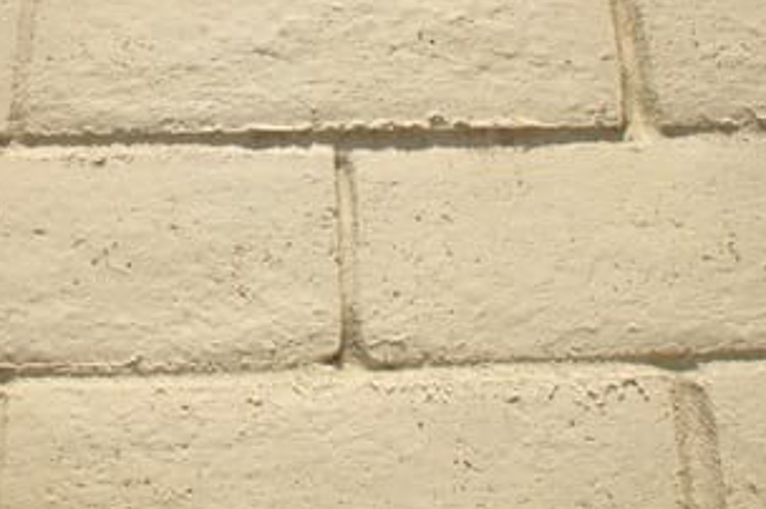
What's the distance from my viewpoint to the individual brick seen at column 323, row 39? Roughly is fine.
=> Its depth is about 83 cm.
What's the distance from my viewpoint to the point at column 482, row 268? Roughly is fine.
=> Its depth is about 79 cm.
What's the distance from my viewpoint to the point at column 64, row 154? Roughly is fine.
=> Its depth is about 81 cm.
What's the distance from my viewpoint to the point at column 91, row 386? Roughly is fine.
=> Its depth is about 77 cm.
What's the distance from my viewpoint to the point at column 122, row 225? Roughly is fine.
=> Its depth is about 80 cm.
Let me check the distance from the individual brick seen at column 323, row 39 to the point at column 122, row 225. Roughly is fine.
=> Around 18 cm.
